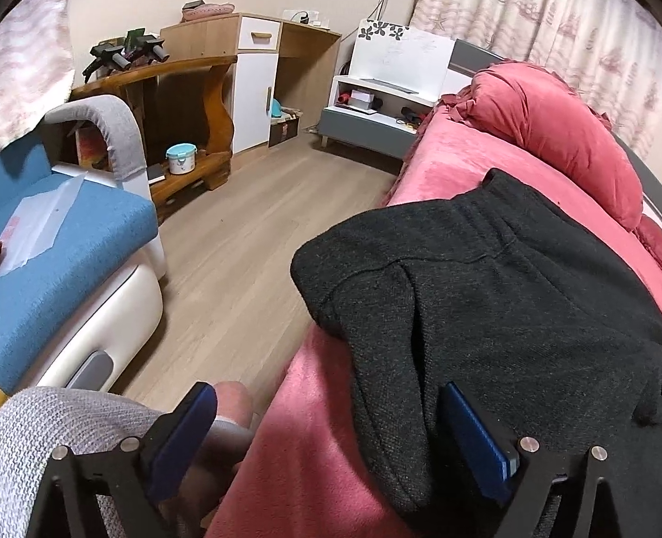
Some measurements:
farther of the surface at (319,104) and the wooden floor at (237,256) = surface at (319,104)
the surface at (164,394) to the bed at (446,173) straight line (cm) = 67.2
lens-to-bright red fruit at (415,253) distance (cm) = not in this picture
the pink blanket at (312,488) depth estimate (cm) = 9.1
